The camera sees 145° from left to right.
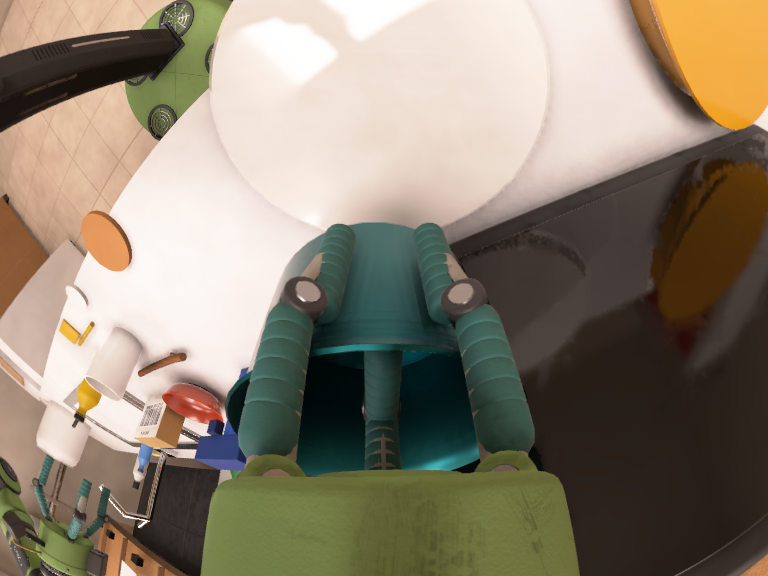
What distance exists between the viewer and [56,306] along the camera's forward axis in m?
1.066

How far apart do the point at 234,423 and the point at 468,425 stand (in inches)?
4.83

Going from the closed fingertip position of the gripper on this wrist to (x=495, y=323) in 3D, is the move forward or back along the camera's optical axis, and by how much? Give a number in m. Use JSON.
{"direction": "back", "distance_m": 0.051}

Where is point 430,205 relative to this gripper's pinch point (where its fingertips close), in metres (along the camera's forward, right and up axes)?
(0.139, 0.043, 0.069)

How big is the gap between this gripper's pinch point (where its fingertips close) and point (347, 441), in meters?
0.116

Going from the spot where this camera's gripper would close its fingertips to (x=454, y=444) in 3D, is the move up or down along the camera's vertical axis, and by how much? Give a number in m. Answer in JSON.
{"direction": "down", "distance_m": 0.098}

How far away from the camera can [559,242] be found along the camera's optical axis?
227 millimetres

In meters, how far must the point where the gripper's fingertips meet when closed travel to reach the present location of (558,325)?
0.134

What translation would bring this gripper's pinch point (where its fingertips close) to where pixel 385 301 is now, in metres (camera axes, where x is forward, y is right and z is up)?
(-0.026, 0.001, -0.012)

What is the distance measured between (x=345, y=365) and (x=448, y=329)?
13.9cm

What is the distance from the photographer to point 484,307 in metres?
0.083

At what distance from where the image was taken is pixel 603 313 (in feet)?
0.549

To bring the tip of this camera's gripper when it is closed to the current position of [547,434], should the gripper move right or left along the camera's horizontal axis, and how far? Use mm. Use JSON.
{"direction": "right", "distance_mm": 93}

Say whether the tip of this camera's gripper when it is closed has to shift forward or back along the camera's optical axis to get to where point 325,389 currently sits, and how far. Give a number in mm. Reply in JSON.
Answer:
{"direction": "forward", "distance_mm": 68}

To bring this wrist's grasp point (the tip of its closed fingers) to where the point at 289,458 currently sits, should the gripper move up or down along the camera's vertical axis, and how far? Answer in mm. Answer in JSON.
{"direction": "down", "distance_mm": 43}

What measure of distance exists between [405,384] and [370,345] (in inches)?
5.55

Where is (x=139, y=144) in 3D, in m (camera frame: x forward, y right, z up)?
(0.963, -1.124, 0.660)

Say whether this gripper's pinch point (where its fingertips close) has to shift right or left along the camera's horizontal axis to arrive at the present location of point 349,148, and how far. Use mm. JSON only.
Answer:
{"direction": "left", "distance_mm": 28}

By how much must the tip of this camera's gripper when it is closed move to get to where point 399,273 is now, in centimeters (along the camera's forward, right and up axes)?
(-1.2, 0.7, -0.1)

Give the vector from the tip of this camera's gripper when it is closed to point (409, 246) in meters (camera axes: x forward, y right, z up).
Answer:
(0.008, 0.012, 0.012)
